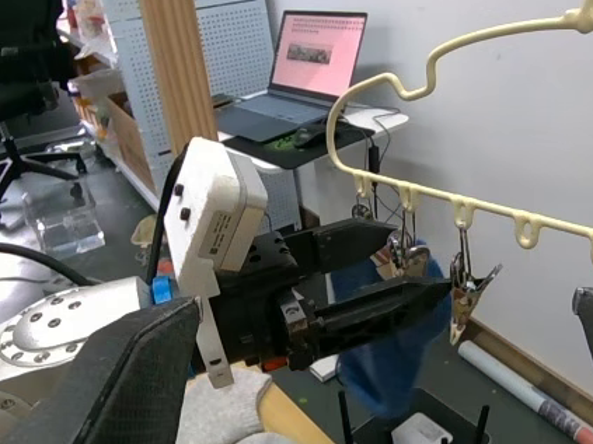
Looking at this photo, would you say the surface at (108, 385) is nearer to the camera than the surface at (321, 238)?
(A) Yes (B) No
A
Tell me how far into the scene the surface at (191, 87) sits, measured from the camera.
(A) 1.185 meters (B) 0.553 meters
B
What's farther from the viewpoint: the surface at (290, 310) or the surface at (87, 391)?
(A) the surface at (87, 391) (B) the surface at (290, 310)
B
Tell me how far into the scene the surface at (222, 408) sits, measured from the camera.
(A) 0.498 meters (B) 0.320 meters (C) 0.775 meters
A
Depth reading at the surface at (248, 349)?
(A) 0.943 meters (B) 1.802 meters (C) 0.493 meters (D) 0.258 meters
D
